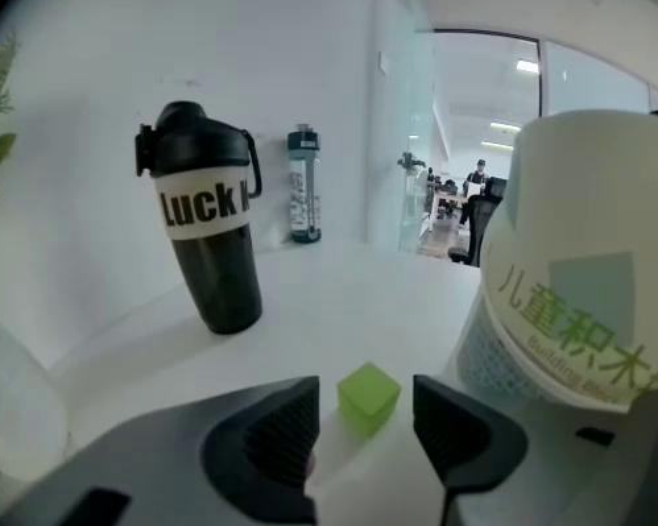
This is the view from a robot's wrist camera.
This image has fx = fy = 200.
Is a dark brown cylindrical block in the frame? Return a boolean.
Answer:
false
Point to the small green block.
Answer:
column 368, row 394
From the camera, how far is point column 256, row 170? Answer in a sentence.
Answer:
Seen from the camera, point column 256, row 170 lies at a depth of 179 mm.
What's the distance from my viewpoint to the black lidded cup? Answer in a sentence.
Answer:
The range from the camera to the black lidded cup is 151 mm.
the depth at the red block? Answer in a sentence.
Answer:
I can't tell, because I don't see any red block.
